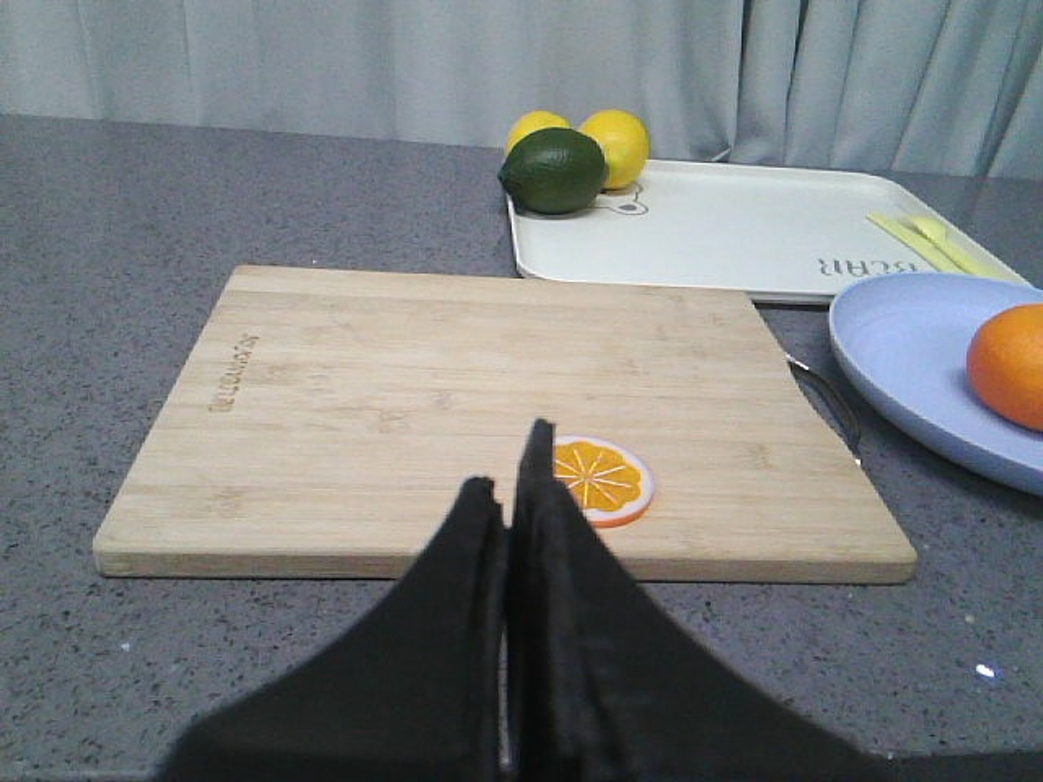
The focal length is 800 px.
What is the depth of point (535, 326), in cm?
46.9
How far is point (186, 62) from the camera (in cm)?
74.3
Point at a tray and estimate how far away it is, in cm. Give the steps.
Location: (732, 227)
Edges: (509, 218), (983, 248)
Size in pixels = √((983 - 509)² + (248 - 218)²) = 475 px
Real size ≈ 37.8 cm
Distance from the camera = focal length · real size / size in pixels = 800 · 37.8 / 475 = 63.7 cm
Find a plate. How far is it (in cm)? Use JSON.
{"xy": [915, 369], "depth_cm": 49.6}
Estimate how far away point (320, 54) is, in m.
0.748
